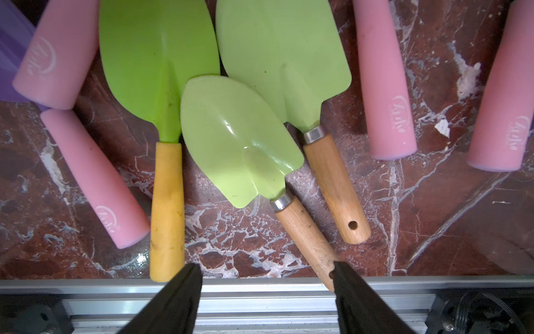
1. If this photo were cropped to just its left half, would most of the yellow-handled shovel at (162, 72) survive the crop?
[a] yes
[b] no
a
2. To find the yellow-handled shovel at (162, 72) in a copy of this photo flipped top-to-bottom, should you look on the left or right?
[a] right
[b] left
b
